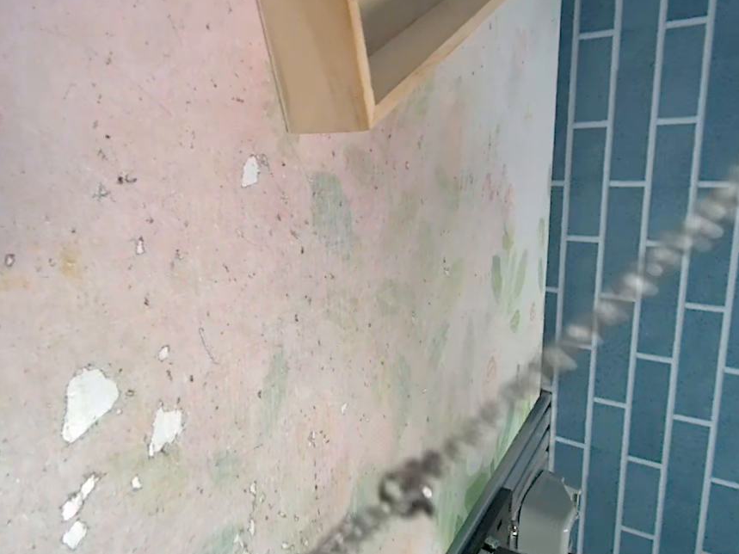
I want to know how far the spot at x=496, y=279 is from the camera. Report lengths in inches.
~21.2 inches
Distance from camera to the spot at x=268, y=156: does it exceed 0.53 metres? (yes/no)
no
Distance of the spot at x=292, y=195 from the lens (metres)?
~0.246 metres
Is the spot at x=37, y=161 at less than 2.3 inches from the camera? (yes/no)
no
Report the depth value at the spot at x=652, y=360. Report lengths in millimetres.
~750 millimetres
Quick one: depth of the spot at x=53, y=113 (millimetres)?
~143 millimetres
